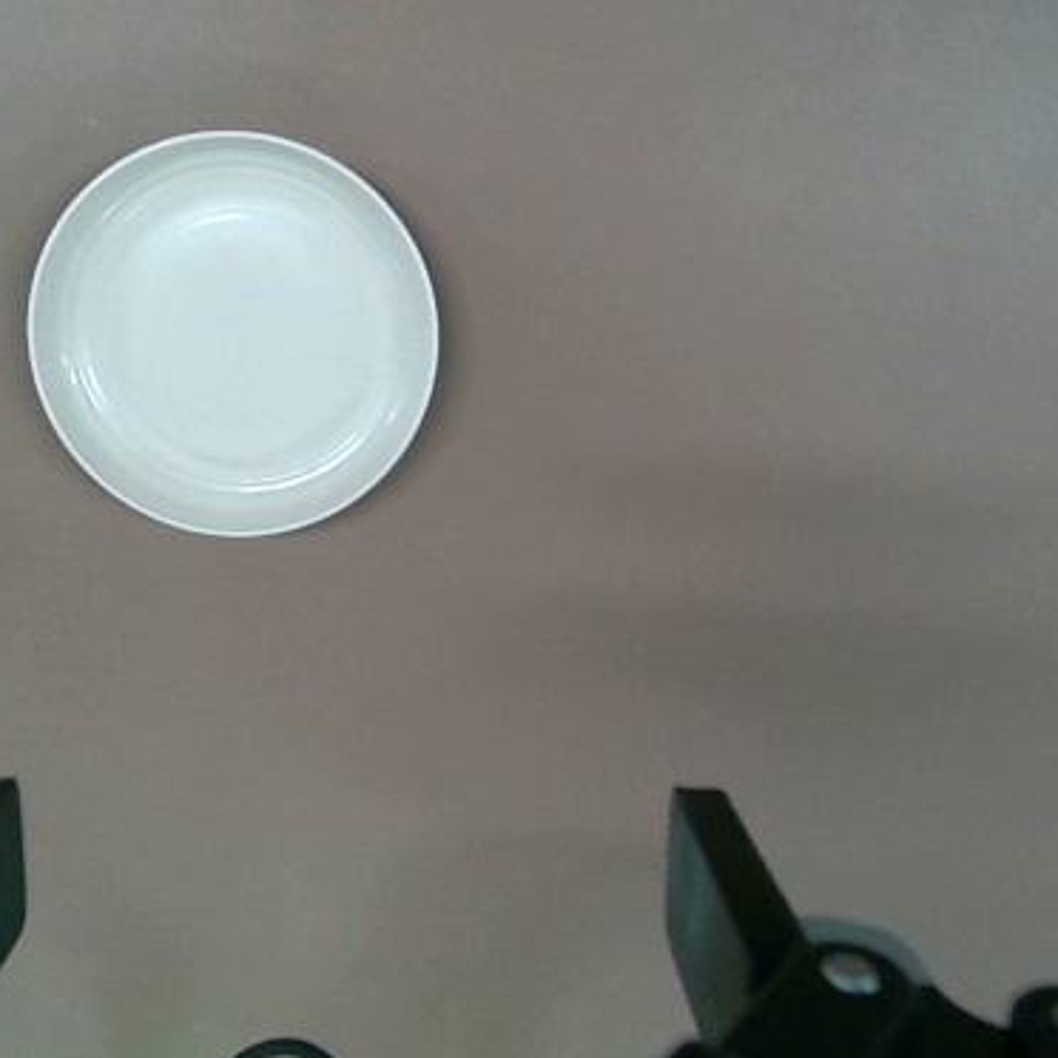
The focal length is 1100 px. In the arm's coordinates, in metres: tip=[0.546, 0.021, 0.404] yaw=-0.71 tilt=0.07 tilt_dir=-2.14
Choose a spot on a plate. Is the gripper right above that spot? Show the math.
Plate: pixel (234, 319)
Where the gripper would land: (390, 384)
Gap right in the picture ≈ -0.078 m
Gap up in the picture ≈ 0.032 m
Picture right, in the arm's axes = (cos(yaw), sin(yaw)) = (cos(-0.71), sin(-0.71)) = (0.758, -0.652)
Picture up, in the arm's axes = (-sin(yaw), cos(yaw)) = (0.652, 0.758)
Move = gap right × picture right + gap up × picture up = -0.078 × (0.758, -0.652) + 0.032 × (0.652, 0.758) = (-0.038, 0.075) m
New position = tip + move = (0.546, 0.021) + (-0.038, 0.075) = (0.508, 0.096) m
Length of the move = √((-0.038)² + 0.075²) = 0.084 m
Lined up (within 0.02 m)? 0.084 ≥ 0.02, so no
